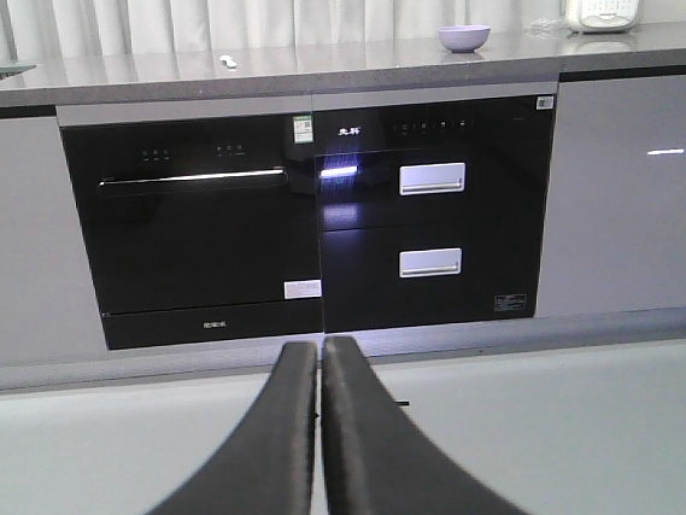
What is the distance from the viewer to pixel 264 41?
6.209ft

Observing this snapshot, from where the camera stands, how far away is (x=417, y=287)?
5.350ft

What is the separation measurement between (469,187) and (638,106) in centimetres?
43.3

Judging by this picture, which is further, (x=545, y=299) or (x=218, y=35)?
(x=218, y=35)

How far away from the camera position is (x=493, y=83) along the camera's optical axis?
1408 millimetres

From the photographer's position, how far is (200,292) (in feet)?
5.105

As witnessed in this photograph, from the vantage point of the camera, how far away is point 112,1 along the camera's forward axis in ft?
5.983

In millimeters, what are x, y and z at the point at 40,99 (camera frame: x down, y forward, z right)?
(-354, 1305, -678)

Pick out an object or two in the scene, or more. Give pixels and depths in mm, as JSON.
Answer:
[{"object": "small pale spoon", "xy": [228, 62], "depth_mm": 1530}, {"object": "lavender bowl", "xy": [464, 36], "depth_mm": 1472}]

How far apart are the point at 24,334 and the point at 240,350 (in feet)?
1.837

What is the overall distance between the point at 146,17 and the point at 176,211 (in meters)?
0.776

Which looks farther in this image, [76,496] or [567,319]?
[567,319]

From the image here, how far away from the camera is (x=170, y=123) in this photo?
4.469 feet

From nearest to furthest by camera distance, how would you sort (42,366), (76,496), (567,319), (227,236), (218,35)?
(76,496)
(227,236)
(42,366)
(567,319)
(218,35)

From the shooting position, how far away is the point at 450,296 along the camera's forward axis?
5.427ft

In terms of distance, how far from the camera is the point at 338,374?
102mm

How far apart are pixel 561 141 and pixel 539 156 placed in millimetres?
59

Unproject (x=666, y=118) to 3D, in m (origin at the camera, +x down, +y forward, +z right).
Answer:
(-0.337, 1.486, 0.780)
